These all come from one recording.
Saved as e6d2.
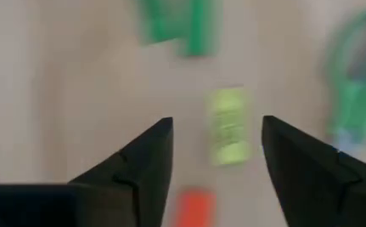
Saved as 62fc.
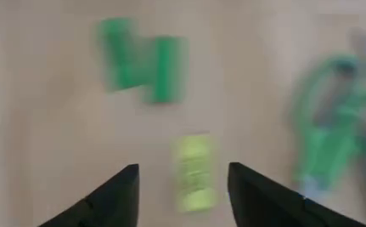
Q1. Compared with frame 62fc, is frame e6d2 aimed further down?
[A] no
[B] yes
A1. B

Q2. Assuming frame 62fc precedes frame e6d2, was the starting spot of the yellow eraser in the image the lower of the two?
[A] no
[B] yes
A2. B

